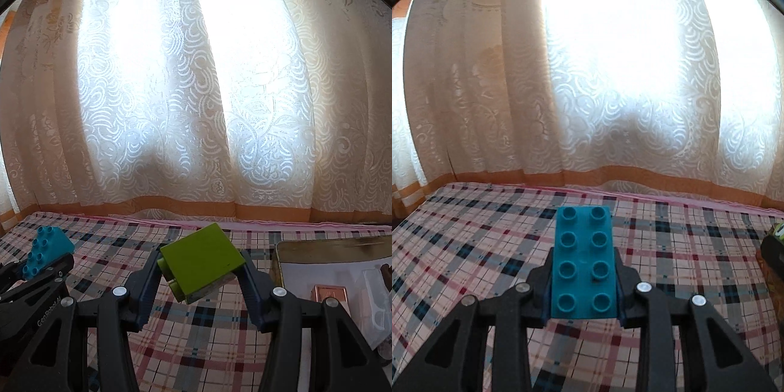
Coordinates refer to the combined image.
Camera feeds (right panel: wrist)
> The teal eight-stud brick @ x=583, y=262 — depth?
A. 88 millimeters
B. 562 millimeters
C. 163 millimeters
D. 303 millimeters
A
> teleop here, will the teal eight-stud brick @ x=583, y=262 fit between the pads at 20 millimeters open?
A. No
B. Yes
A
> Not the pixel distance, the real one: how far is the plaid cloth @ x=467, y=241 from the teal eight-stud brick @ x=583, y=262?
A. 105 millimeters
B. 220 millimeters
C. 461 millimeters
B
